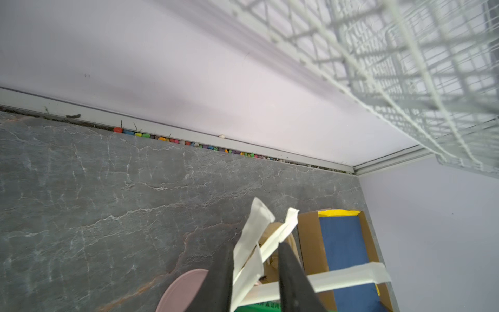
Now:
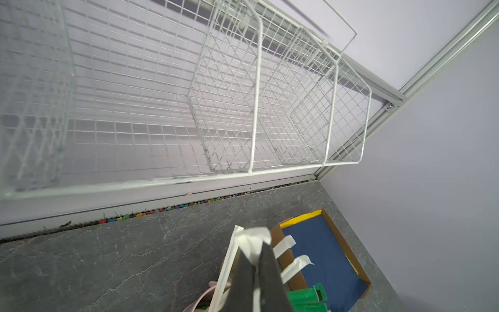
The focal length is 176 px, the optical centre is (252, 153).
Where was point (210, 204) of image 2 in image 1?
[243, 158]
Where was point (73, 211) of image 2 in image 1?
[86, 104]
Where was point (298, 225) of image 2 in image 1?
[332, 219]
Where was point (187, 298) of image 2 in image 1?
[197, 258]
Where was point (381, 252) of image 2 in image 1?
[400, 277]
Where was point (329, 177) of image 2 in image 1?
[370, 177]
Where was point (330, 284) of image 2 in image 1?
[352, 297]
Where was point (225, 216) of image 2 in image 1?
[256, 178]
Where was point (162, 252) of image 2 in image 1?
[179, 194]
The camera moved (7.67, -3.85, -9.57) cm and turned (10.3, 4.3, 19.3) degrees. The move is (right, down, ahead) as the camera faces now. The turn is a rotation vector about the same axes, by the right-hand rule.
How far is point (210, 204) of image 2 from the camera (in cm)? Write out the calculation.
Match in image 1: (243, 158)
Lens distortion: small
Without the rotation = (243, 158) rotated by (-10.3, -4.3, -19.3) degrees = (237, 195)
Parallax in x = 237 - 210 = 27 px
Pixels from centre = 237 - 252 = -15 px
Depth = (focal length * move right - pixels from centre * move ahead) / parallax = (176 * 7.67 - (-15) * (-9.57)) / 27 = (1349.92 - 143.55) / 27 = 1206.37 / 27 = 44.7 cm
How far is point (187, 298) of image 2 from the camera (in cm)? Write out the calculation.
Match in image 1: (197, 258)
Lens distortion: small, but non-square pixels can throw off triangulation
Depth by eye ≈ 30.9 cm
